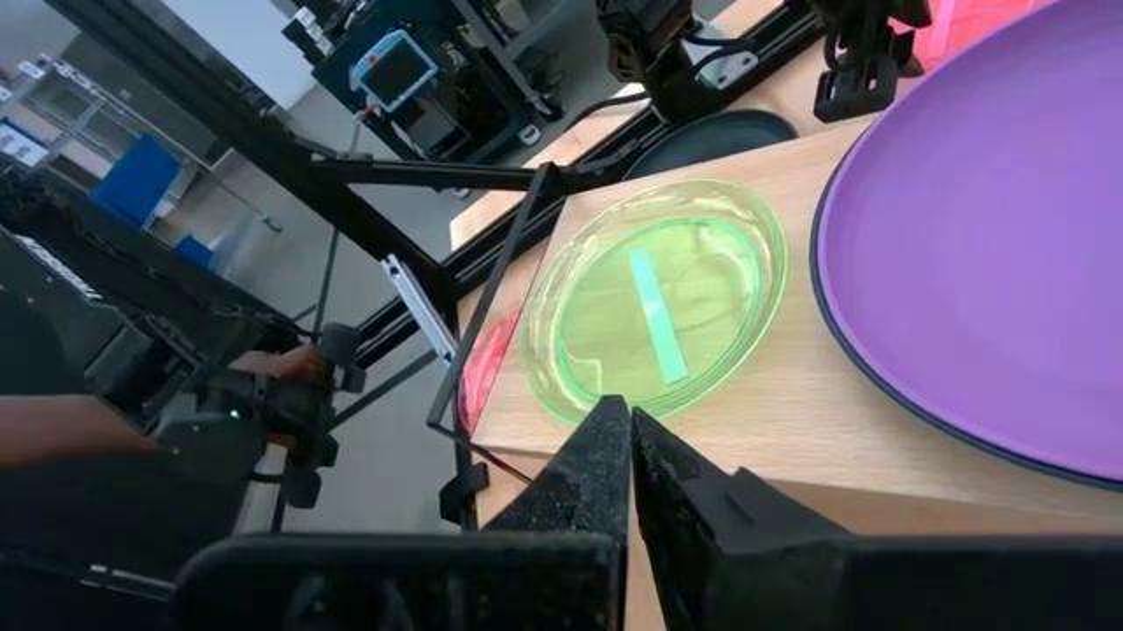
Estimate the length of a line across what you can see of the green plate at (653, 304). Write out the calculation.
Actual span: about 15.8 cm
Edges: (543, 404), (764, 205)
Span in the image = sqrt((764 - 543)^2 + (404 - 205)^2) = 297 px
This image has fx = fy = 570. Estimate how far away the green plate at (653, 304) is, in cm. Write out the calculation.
Depth = focal length * actual span / span in the image = 570 * 15.8 / 297 = 30.3 cm
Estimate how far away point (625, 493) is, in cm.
7.0
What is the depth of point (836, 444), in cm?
21.2
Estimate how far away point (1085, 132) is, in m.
0.200
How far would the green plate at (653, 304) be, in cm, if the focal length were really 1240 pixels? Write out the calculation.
Depth = focal length * actual span / span in the image = 1240 * 15.8 / 297 = 66.0 cm
